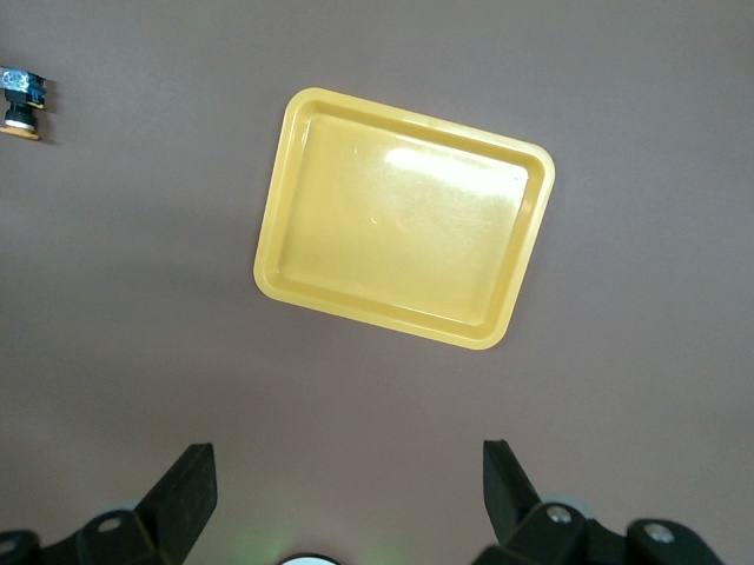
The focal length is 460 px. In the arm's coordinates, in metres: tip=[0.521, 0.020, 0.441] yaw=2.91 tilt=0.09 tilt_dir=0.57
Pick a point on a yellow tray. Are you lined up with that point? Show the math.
Yellow tray: pixel (402, 223)
Going straight down, the gripper lands at: (388, 269)
Gap right in the image ≈ 0.019 m
Gap up in the image ≈ 0.061 m
Image right, in the arm's axes = (cos(yaw), sin(yaw)) = (cos(2.91), sin(2.91)) = (-0.973, 0.230)
Image up, in the arm's axes = (-sin(yaw), cos(yaw)) = (-0.230, -0.973)
Move = gap right × image right + gap up × image up = 0.019 × (-0.973, 0.230) + 0.061 × (-0.230, -0.973) = (-0.033, -0.055) m
New position = tip + move = (0.521, 0.020) + (-0.033, -0.055) = (0.488, -0.035) m
Length of the move = √((-0.033)² + (-0.055)²) = 0.064 m
Lined up (within 0.02 m)? 0.064 ≥ 0.02, so no
